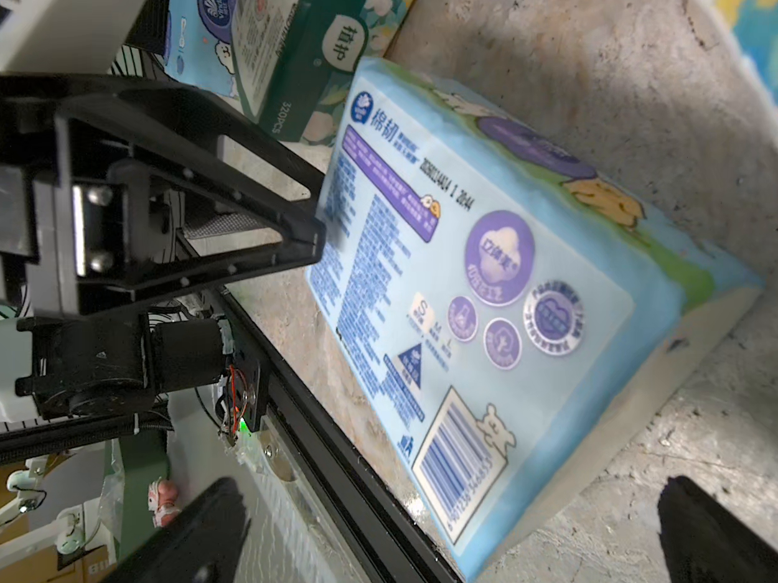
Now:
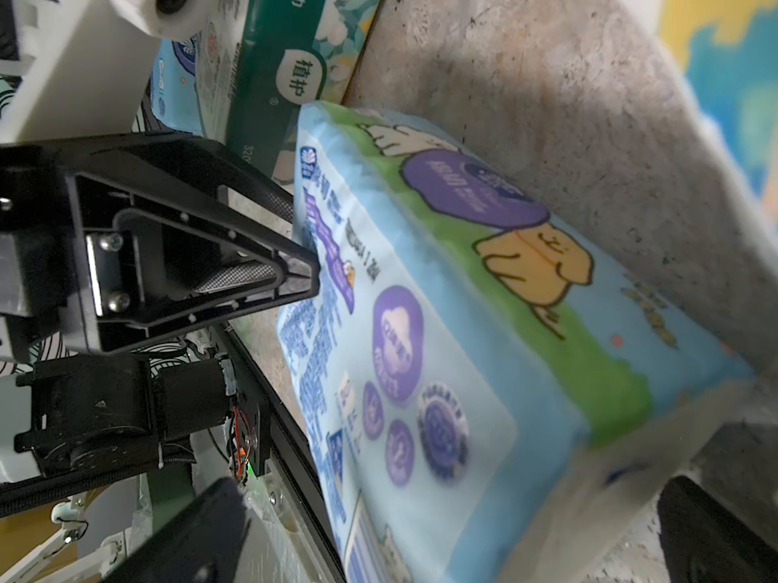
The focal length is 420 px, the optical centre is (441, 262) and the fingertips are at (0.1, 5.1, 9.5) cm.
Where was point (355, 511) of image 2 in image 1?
[441, 405]
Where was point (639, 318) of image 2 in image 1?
[688, 241]
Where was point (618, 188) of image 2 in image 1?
[640, 149]
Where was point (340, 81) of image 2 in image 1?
[378, 50]
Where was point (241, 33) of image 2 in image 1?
out of view
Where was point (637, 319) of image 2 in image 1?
[687, 241]
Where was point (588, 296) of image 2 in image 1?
[650, 224]
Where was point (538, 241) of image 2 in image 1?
[599, 188]
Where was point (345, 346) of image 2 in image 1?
[416, 272]
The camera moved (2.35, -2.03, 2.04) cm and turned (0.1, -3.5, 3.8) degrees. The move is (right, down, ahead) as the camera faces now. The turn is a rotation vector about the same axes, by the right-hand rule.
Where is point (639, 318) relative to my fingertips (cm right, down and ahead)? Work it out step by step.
Match in image 1: (688, 241)
Lens distortion: small
Corrected for the turn = (688, 241) rotated by (-0.1, 3.5, -3.8) degrees = (722, 223)
Shift in y = 223 - 318 = -95 px
Pixels from centre = 223 - 262 = -39 px
Depth = (focal length × move down - pixels from centre × move ahead) / shift = (420 × (-2.03) - (-39) × 2.04) / (-95) = (-852.6 - (-79.56)) / (-95) = -773.04 / (-95) = 8.1 cm
Right of the camera = (x - centre x) × depth / focal length = (639 - 441) × 8.1 / 420 = 3.8 cm
Down from the camera = (y - centre y) × depth / focal length = (318 - 262) × 8.1 / 420 = 1.1 cm
From the fingertips = (right, down, depth) - fingertips = (3.8, 1.1, 8.1) - (0.1, 5.1, 9.5) = (3.7, -4.0, -1.4) cm
Between the fingers? no
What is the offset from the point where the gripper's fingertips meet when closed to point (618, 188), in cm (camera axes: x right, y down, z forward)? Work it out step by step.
Match in image 1: (640, 149)
Lens distortion: small, but non-square pixels can throw off triangulation
Depth by eye ≈ 11.4 cm
Right of the camera = (x - centre x) × depth / focal length = (618 - 441) × 11.4 / 420 = 4.8 cm
Down from the camera = (y - centre y) × depth / focal length = (188 - 262) × 11.4 / 420 = -2.0 cm
From the fingertips = (right, down, depth) - fingertips = (4.8, -2.0, 11.4) - (0.1, 5.1, 9.5) = (4.7, -7.1, 1.9) cm
Between the fingers? no
